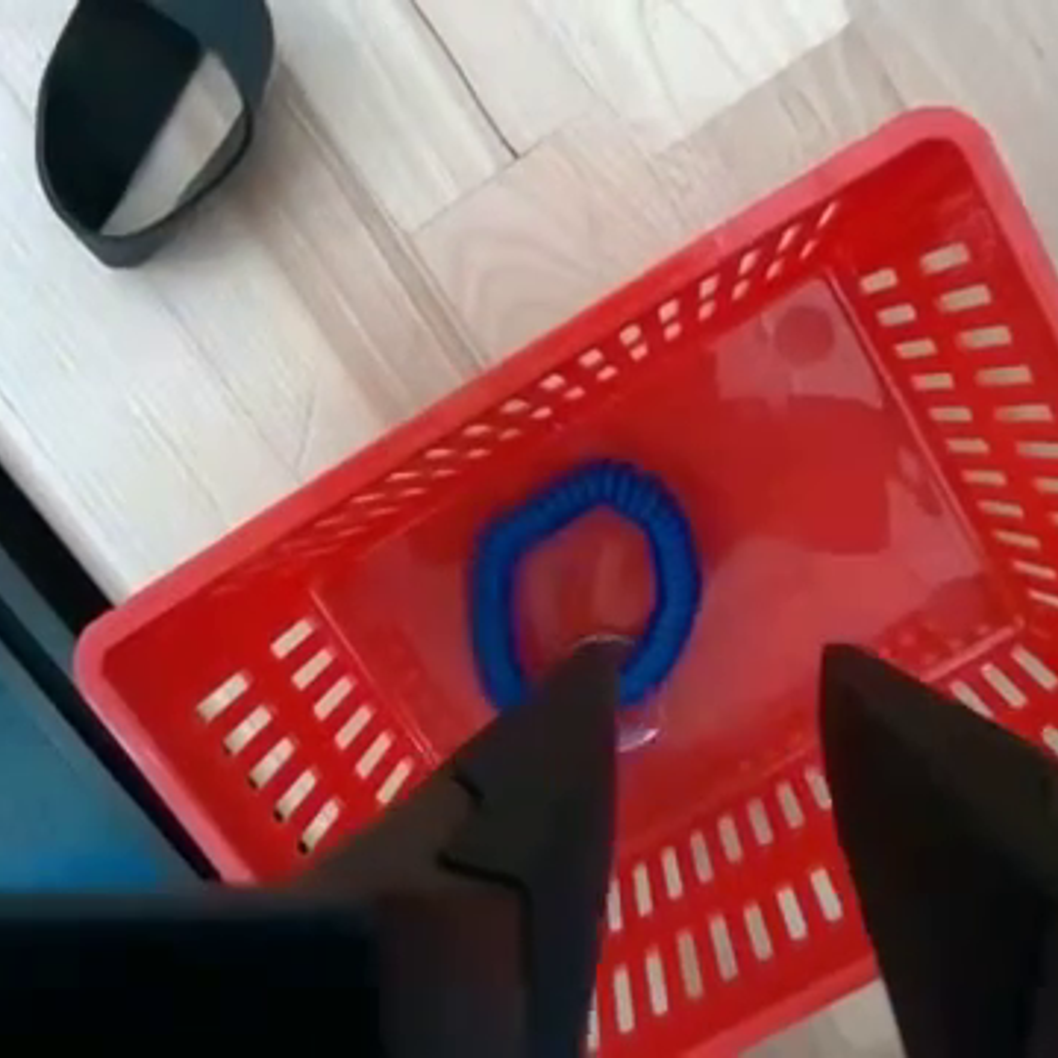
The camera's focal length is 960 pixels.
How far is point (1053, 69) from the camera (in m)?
0.180
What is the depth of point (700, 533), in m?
0.195
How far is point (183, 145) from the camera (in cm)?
18.1
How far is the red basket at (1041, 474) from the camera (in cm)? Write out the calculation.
Physical size ≈ 11.0 cm
Edge pixels: (503, 364), (872, 958)
Apparent size = √((872 − 503)² + (958 − 364)²) = 699 px
Depth = focal length × physical size / apparent size = 960 × 11.0 / 699 = 15.1 cm
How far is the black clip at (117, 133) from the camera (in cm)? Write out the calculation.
Physical size ≈ 3.9 cm
Edge pixels: (36, 133), (254, 133)
Apparent size = 254 − 36 = 218 px
Depth = focal length × physical size / apparent size = 960 × 3.9 / 218 = 17.2 cm
